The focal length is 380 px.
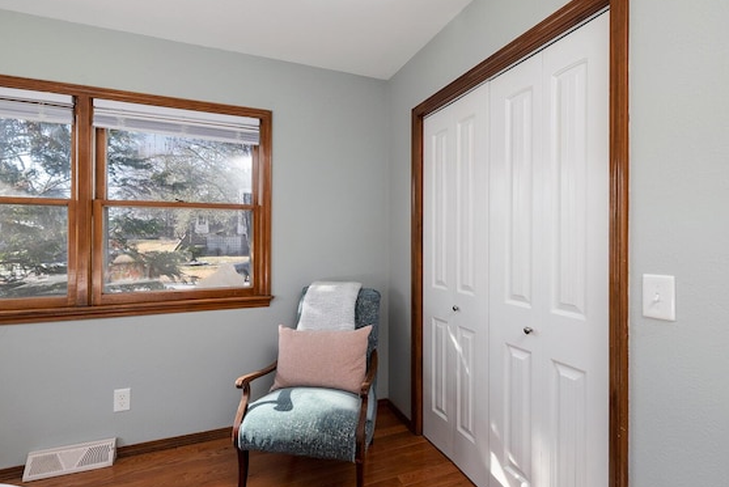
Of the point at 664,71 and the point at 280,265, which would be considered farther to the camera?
the point at 280,265

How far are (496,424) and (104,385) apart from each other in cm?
223

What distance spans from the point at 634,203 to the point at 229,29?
2290mm

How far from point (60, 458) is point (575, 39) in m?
3.25

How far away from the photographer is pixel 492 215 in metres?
1.86

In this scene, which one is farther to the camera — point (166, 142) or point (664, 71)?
point (166, 142)

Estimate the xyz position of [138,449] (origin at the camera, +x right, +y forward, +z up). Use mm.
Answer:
(-1364, 2351, -1244)

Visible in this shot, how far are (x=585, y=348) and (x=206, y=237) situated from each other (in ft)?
7.40

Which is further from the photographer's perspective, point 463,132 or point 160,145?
point 160,145

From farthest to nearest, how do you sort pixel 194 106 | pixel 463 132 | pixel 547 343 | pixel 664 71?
pixel 194 106 → pixel 463 132 → pixel 547 343 → pixel 664 71

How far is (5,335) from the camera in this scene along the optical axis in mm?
2121

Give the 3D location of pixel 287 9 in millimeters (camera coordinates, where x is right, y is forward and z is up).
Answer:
(-416, 2057, 1265)

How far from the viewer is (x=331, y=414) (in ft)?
6.00

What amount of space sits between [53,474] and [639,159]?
3.10 m

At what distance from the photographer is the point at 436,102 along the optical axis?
7.47ft

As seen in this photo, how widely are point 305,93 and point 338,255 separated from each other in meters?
1.19

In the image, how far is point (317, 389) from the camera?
6.90ft

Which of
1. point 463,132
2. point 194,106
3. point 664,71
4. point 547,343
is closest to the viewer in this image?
point 664,71

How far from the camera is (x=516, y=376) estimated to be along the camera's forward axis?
5.65 ft

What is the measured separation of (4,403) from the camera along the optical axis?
2.12 metres

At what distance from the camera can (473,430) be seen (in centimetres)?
202

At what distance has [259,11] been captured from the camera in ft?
6.81

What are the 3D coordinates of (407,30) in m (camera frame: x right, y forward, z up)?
(0.26, 2.24, 1.26)
